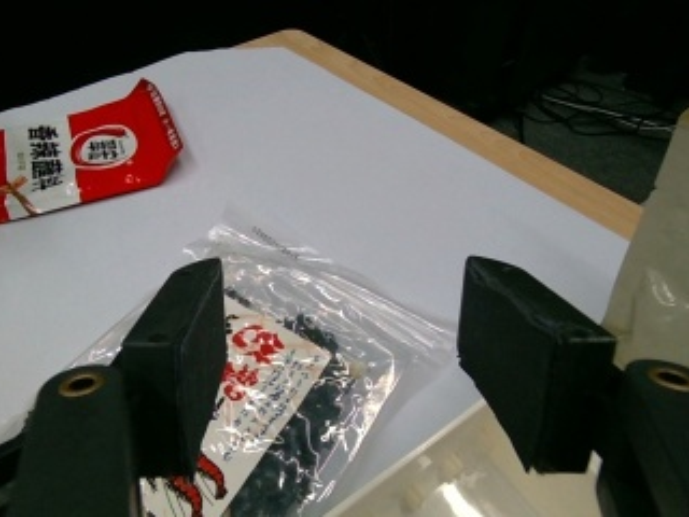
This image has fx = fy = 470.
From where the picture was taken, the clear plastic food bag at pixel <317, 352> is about 28 centimeters away.
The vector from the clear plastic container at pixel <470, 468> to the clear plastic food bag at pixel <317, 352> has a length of 10 centimeters.
